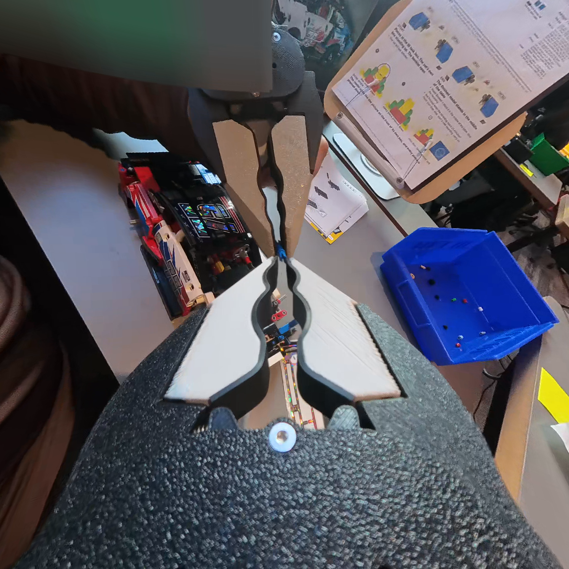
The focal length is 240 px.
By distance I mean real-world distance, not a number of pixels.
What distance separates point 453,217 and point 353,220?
196.2cm

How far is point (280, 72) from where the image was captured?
16.0cm

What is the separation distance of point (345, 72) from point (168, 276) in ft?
1.873

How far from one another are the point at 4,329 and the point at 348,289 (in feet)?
1.303

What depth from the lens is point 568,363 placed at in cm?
43.4

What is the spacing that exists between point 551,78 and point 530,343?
0.467 metres

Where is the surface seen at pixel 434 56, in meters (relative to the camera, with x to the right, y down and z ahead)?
(0.284, -0.433, 0.452)

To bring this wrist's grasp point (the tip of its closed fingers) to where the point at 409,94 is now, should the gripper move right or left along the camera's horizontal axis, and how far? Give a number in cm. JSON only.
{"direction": "right", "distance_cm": 25.0}

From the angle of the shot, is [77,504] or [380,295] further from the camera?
[380,295]

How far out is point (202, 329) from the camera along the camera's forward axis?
85mm

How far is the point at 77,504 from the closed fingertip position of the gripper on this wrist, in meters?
0.127

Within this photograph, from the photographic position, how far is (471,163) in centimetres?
46.7

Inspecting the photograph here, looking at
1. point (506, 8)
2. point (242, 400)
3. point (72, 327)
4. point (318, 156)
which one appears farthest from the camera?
point (506, 8)

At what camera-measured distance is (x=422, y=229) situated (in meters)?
0.387

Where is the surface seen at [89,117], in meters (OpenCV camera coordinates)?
(-0.224, -0.191, 0.273)

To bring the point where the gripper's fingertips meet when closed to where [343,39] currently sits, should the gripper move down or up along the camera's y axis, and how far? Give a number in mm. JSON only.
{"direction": "up", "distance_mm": 528}

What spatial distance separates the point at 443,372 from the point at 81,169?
610 mm

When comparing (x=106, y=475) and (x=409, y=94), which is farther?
(x=409, y=94)

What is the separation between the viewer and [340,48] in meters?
0.540

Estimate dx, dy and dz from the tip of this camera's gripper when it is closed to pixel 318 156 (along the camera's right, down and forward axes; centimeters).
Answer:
(3.1, -9.9, 5.9)

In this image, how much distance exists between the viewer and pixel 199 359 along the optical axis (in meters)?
0.073

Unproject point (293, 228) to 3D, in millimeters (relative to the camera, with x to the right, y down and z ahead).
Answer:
(6, -39, 166)

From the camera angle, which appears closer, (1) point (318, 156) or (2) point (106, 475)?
(2) point (106, 475)

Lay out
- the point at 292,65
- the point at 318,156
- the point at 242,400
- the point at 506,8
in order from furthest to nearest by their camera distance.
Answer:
the point at 506,8 > the point at 318,156 > the point at 292,65 > the point at 242,400

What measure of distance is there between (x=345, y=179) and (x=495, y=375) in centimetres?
51.2

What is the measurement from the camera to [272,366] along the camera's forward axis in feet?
0.946

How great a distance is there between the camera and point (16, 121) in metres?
0.288
